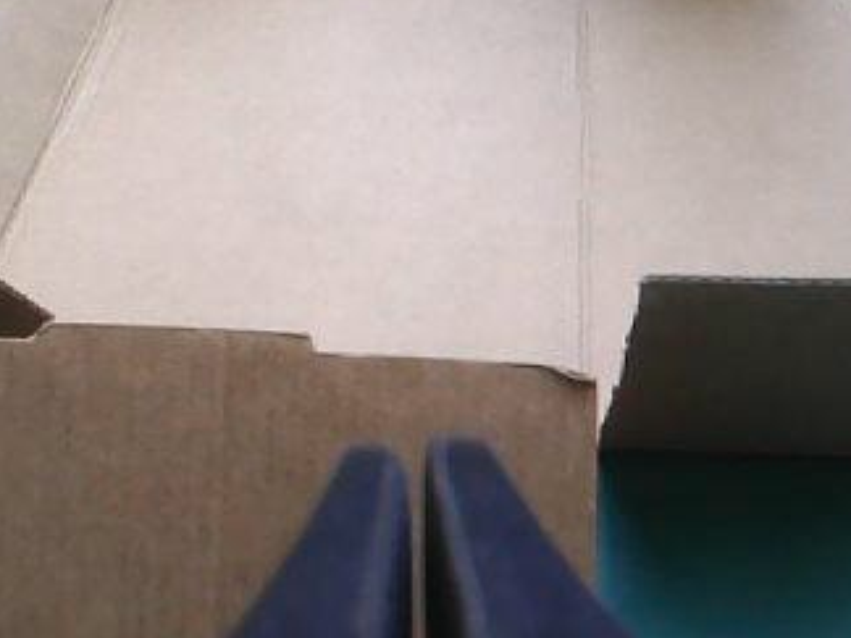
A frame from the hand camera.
Along the approach direction, how far must the gripper still advance to reach the box at pixel 321,66? [centimetres] Return JSON. -> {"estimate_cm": 33.2}
Is the box at pixel 321,66 on the gripper's line, within 2.7 cm? Return JSON. -> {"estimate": false}
